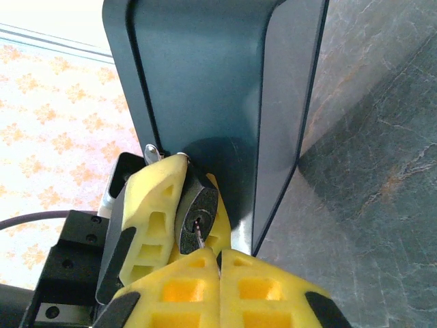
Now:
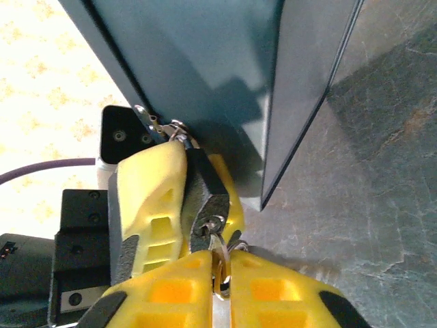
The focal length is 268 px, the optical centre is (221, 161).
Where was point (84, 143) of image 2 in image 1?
[83, 187]
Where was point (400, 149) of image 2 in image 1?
[379, 210]
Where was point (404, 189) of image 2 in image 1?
[384, 250]
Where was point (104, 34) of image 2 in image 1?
moved
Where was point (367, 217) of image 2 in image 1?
[353, 277]
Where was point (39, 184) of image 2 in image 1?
[33, 228]
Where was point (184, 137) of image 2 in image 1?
moved
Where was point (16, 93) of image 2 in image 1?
[23, 137]
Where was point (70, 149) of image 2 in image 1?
[69, 193]
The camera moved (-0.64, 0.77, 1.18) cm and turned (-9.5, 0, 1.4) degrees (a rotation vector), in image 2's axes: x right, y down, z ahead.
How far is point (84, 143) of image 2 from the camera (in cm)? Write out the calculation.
Same point in image 1: (83, 187)
Lens distortion: small
Corrected for the turn = (83, 187) rotated by (9.5, 0, -1.4) degrees = (84, 146)
Parallax in y = 146 - 143 = 3 px, too small to triangulate
Estimated depth ~ 67.9 cm
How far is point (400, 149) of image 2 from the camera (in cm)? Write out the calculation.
Same point in image 1: (379, 210)
Lens distortion: small
Corrected for the turn = (379, 210) rotated by (9.5, 0, -1.4) degrees = (377, 161)
Parallax in x = 377 - 400 = -23 px
Pixels from centre = 377 - 221 = 156 px
Depth = (focal length * move right - pixels from centre * move ahead) / parallax = (268 * (-0.64) - 156 * 1.18) / (-23) = (-171.52 - 184.08) / (-23) = -355.6 / (-23) = 15.5 cm
